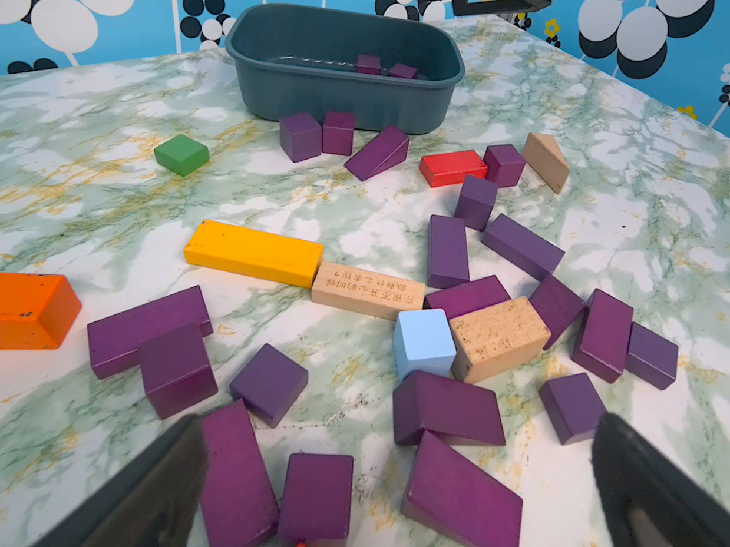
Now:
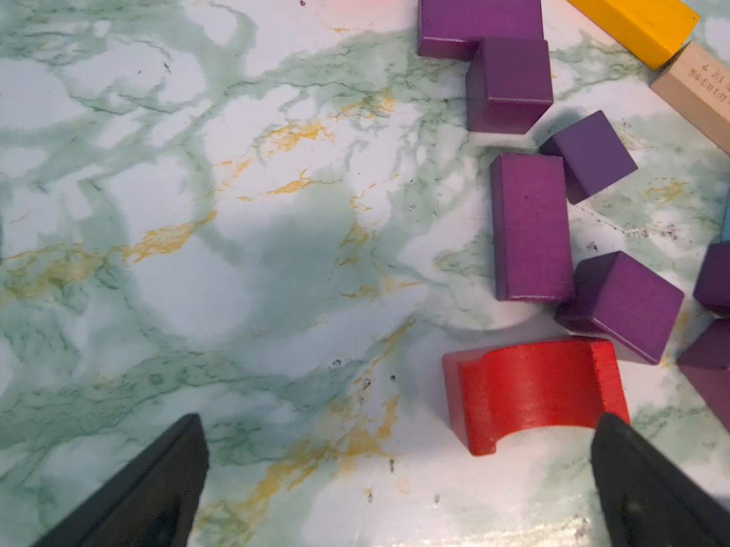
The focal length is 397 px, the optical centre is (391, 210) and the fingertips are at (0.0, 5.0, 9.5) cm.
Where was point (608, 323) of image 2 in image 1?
[295, 527]
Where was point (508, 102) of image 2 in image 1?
[169, 385]
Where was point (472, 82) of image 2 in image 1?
[149, 379]
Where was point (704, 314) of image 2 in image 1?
[408, 452]
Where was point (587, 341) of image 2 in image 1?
out of view
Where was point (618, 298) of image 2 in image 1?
[298, 497]
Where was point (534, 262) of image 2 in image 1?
[234, 509]
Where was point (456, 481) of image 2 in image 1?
out of view
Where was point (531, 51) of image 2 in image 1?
[185, 335]
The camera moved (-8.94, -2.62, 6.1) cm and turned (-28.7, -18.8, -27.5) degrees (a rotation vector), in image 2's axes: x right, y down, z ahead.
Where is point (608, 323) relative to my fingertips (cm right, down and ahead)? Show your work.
Match in image 1: (295, 527)
Lens distortion: small
Without the rotation = (295, 527) rotated by (28.7, 18.8, 27.5) degrees = (368, 245)
Shift in x = 368 - 608 = -240 px
Pixels from centre = 368 - 391 = -23 px
Depth = (focal length * move right - pixels from centre * move ahead) / shift = (397 * (-8.94) - (-23) * 6.1) / (-240) = (-3549.18 - (-140.3)) / (-240) = -3408.88 / (-240) = 14.2 cm
Right of the camera ~ 7.8 cm
Down from the camera ~ 3.8 cm
Offset = (right, down, depth) - fingertips = (7.8, 3.8, 14.2) - (0.0, 5.0, 9.5) = (7.8, -1.2, 4.7) cm
Between the fingers? no
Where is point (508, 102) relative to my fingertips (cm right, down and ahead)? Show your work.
Match in image 1: (169, 385)
Lens distortion: small
Without the rotation = (169, 385) rotated by (28.7, 18.8, 27.5) degrees = (318, 99)
Shift in x = 318 - 508 = -190 px
Pixels from centre = 318 - 391 = -73 px
Depth = (focal length * move right - pixels from centre * move ahead) / shift = (397 * (-8.94) - (-73) * 6.1) / (-190) = (-3549.18 - (-445.3)) / (-190) = -3103.88 / (-190) = 16.3 cm
Right of the camera ~ 4.8 cm
Down from the camera ~ -4.1 cm
Offset = (right, down, depth) - fingertips = (4.8, -4.1, 16.3) - (0.0, 5.0, 9.5) = (4.8, -9.1, 6.8) cm
Between the fingers? no
